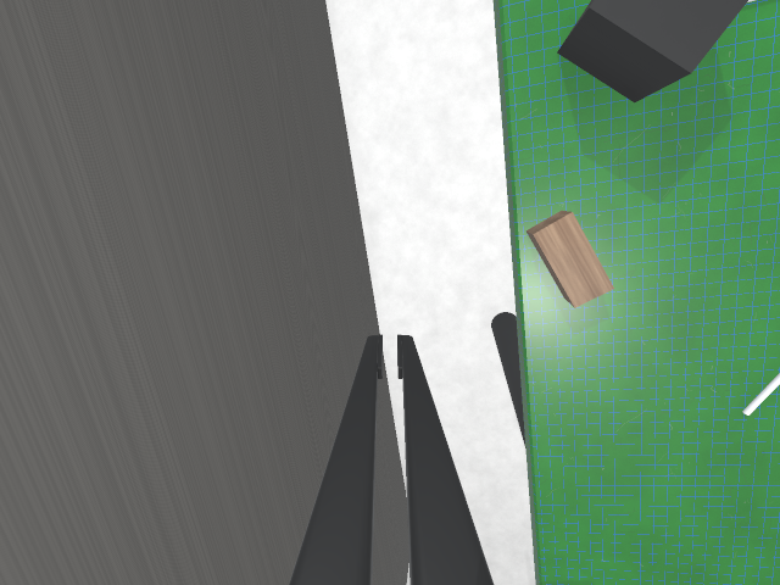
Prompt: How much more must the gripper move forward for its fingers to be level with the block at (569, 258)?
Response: roughly 8.6 centimeters

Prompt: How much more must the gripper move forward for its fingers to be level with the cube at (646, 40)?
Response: roughly 9.9 centimeters

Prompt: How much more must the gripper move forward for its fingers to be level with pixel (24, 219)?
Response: roughly 12.7 centimeters

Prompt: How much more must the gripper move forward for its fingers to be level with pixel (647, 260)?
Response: roughly 9.8 centimeters

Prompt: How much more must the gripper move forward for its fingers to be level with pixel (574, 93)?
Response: roughly 15.1 centimeters

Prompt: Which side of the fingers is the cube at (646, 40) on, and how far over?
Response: 12.3 centimeters to the right

